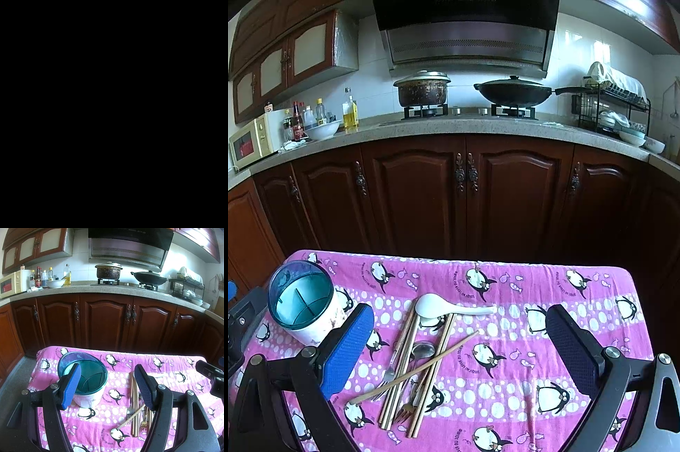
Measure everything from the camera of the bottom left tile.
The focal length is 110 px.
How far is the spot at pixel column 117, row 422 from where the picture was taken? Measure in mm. 234
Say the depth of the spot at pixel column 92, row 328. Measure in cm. 86
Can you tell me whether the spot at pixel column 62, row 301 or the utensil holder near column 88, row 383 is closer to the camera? utensil holder near column 88, row 383
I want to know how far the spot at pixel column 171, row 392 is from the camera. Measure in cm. 7
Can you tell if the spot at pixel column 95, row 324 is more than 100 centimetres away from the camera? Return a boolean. false
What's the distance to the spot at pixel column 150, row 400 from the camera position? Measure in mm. 71
